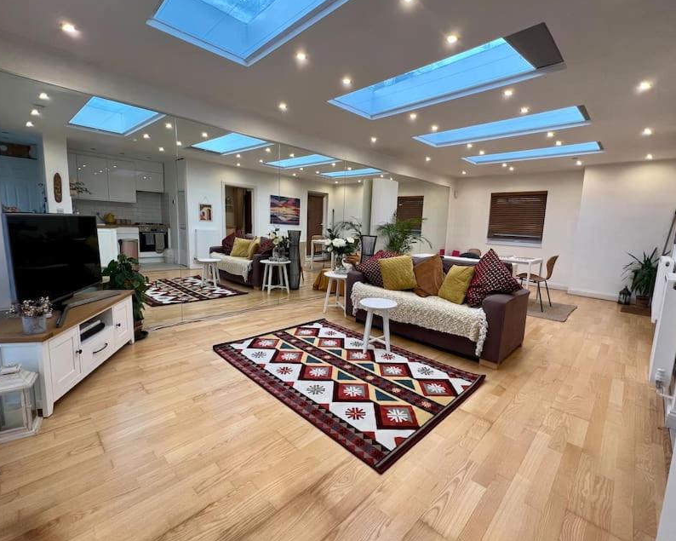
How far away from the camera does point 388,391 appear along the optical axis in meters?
2.42

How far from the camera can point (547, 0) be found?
1.93 m

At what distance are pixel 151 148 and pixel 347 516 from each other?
3.88m

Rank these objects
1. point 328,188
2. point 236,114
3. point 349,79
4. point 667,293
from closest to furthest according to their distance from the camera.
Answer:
1. point 667,293
2. point 349,79
3. point 236,114
4. point 328,188

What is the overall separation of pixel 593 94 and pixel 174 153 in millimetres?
4605

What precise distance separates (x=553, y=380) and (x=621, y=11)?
2.72m

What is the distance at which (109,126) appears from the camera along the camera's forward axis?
316 centimetres

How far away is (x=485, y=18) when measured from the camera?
83.2 inches

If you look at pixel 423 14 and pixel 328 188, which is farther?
pixel 328 188

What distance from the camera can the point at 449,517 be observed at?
142 centimetres

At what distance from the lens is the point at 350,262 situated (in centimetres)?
513

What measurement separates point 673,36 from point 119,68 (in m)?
4.57

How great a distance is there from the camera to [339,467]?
1.68 m

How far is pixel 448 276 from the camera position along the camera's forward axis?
11.1 ft

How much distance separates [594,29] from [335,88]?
7.07ft

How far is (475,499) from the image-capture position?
1513mm

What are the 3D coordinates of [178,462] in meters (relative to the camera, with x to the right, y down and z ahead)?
(-0.85, 1.02, 1.67)

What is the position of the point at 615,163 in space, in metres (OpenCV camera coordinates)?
(5.30, -2.06, 5.95)

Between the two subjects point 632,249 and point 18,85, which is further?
point 632,249

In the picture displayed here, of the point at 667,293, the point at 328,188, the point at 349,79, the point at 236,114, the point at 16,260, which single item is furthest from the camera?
the point at 328,188

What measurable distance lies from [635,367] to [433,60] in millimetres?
3469

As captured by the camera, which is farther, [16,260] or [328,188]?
[328,188]

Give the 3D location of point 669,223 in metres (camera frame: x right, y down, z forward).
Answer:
(5.95, -0.85, 5.59)
